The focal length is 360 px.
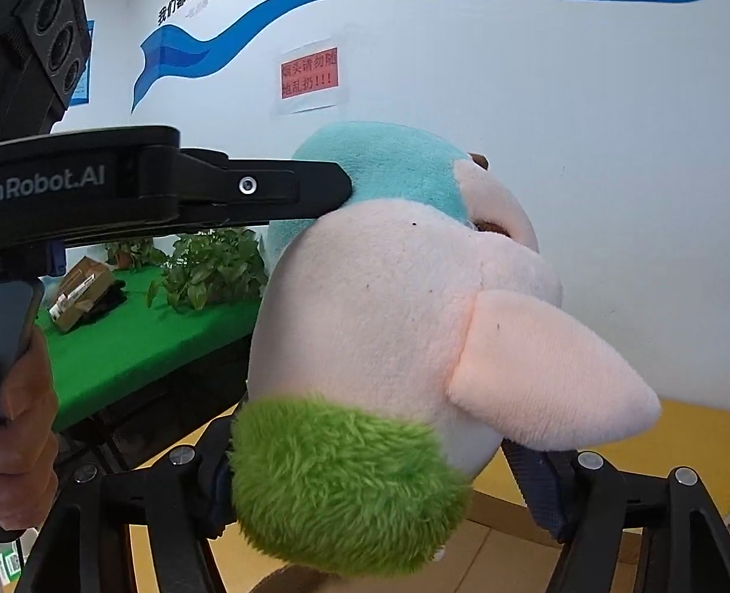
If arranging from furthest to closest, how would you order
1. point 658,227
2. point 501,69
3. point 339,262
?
point 501,69
point 658,227
point 339,262

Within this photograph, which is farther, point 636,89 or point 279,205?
point 636,89

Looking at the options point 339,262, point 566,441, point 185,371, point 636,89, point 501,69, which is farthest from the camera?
point 185,371

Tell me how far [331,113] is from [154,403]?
129.2 centimetres

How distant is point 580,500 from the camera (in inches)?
2.56

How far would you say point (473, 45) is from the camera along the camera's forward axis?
0.614 meters

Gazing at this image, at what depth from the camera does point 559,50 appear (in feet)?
1.699

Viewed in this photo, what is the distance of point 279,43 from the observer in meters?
0.891

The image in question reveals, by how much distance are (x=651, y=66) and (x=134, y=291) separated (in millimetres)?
1975

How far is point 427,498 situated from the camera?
0.214 ft

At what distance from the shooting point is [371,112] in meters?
0.815

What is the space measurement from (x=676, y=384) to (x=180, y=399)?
1627 mm

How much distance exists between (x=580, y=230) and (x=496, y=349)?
715 mm

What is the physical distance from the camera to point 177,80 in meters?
1.254

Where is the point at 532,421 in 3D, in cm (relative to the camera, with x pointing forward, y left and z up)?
(6.3, -3.2, -2.5)

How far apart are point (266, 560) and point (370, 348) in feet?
1.676

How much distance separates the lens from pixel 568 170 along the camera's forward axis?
60.7 centimetres

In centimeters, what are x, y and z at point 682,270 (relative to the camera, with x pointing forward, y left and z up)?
(52.0, -63.9, 4.9)

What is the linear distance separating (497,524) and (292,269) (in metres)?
0.507

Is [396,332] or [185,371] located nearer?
[396,332]

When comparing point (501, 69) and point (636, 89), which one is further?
point (501, 69)

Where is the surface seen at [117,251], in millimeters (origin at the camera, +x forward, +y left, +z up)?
(1695, 1412, 241)

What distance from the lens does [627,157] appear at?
0.524m
